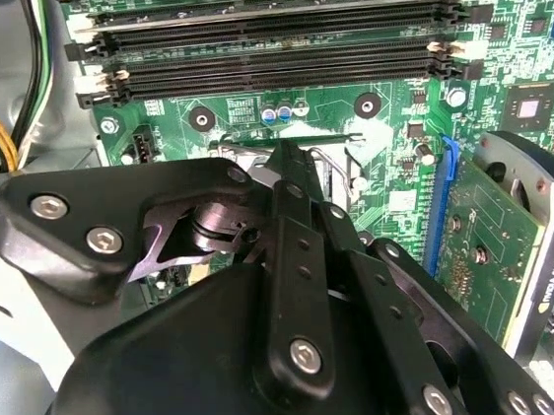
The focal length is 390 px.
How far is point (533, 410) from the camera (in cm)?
7.8
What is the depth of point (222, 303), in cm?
7.5
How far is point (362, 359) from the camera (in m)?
0.076
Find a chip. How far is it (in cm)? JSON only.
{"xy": [529, 104], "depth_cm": 17.3}
